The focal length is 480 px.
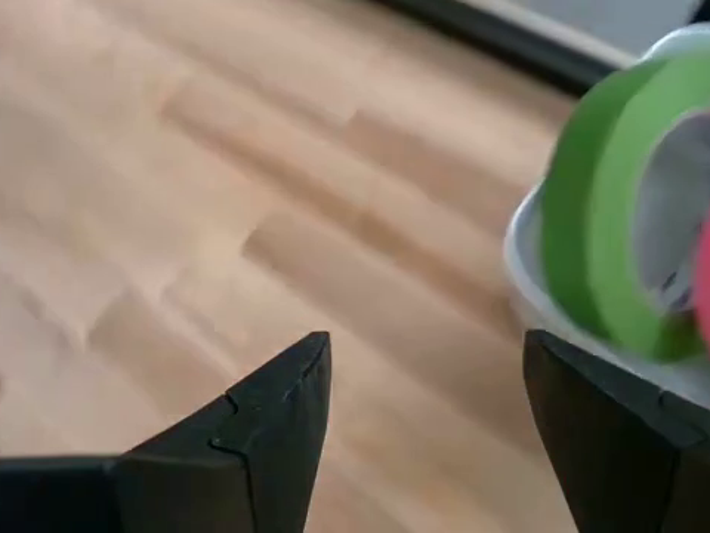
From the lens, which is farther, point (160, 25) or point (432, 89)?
point (160, 25)

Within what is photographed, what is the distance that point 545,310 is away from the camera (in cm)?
17.4

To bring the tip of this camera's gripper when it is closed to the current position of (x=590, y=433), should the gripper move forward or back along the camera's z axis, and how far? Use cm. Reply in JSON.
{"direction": "back", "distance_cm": 3.3}

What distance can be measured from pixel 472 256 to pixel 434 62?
0.133 meters

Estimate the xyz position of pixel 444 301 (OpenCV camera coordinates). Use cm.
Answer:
(5.0, 1.9, 26.0)

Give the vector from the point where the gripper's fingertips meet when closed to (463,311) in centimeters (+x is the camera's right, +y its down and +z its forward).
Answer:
(4.1, 0.6, 14.8)

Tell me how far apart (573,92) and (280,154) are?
7.20 inches

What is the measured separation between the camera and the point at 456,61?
11.89 inches

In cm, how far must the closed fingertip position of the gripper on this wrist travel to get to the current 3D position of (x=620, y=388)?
4.3

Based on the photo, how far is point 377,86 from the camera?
1.007 ft

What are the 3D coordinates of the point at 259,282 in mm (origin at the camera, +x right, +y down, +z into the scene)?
(-55, 9, 281)

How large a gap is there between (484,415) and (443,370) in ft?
0.099

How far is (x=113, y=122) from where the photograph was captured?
33.5 centimetres

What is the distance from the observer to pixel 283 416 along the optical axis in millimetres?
71

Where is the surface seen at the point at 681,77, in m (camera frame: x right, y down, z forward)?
(0.115, -0.067, 0.160)

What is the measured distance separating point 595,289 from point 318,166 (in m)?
0.185

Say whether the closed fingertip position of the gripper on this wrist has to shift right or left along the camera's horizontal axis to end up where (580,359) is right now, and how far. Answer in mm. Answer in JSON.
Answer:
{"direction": "right", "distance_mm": 23}

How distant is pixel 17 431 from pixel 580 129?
0.326m

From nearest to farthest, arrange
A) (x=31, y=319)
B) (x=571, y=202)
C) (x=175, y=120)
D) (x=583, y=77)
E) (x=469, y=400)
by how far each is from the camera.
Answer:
(x=571, y=202) < (x=469, y=400) < (x=583, y=77) < (x=31, y=319) < (x=175, y=120)

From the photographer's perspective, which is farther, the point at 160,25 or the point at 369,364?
the point at 160,25

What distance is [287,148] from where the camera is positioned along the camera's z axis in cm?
30.5

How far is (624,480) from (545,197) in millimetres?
125

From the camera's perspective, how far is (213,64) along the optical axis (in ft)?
1.099

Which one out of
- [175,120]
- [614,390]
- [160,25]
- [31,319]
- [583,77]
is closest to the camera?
[614,390]

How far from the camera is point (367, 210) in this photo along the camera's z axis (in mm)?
283

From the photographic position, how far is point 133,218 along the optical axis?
1.011 feet

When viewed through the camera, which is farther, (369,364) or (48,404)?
(48,404)
